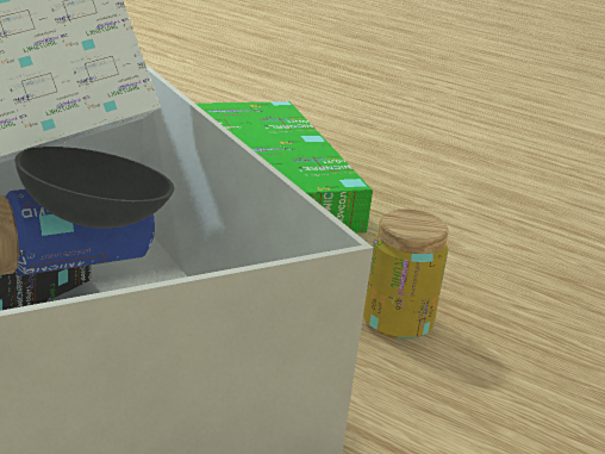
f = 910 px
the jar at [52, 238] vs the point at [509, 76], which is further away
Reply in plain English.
The point at [509, 76], by depth.

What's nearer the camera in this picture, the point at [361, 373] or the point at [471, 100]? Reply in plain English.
That's the point at [361, 373].

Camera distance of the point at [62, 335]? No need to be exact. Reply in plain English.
Somewhere near 499 mm.

